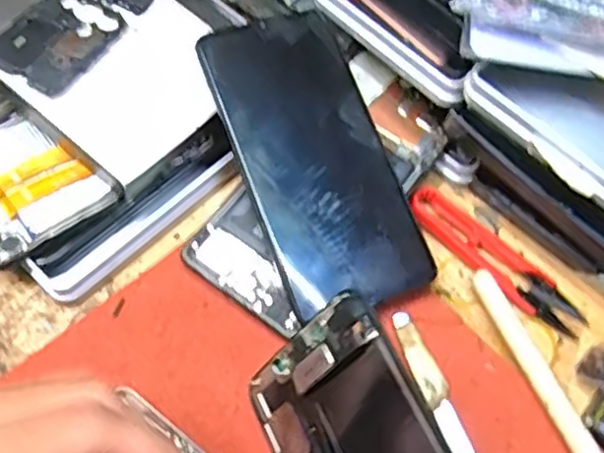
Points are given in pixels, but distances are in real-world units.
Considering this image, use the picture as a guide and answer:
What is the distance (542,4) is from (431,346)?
156 mm

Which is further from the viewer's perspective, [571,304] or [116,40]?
[116,40]

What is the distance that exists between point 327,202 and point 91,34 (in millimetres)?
158

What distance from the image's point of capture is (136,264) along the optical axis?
33.4cm

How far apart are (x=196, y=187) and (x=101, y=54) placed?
3.54 inches

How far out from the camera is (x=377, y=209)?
0.33 m

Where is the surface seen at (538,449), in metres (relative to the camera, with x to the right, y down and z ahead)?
(0.104, 0.098, 0.294)

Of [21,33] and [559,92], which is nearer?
[559,92]

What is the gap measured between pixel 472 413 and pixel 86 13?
28.6 centimetres

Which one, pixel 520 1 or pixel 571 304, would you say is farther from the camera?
pixel 571 304

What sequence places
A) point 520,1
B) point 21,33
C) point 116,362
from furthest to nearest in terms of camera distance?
point 21,33 > point 116,362 > point 520,1

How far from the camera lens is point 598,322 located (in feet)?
1.07

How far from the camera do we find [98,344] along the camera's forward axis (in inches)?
12.08

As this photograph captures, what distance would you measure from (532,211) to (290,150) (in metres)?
0.13

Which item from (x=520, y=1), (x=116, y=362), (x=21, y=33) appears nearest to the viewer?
(x=520, y=1)

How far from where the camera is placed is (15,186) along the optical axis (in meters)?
0.32

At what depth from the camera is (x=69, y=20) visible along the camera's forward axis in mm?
361

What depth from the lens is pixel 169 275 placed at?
0.32 m

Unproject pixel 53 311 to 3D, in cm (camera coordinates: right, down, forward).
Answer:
(-11.8, 4.1, 32.1)

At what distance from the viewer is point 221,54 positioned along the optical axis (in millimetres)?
334

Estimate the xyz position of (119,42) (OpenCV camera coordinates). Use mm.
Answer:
(-98, -99, 363)

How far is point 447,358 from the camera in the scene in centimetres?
30.9

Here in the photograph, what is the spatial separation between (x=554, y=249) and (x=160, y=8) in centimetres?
25.1
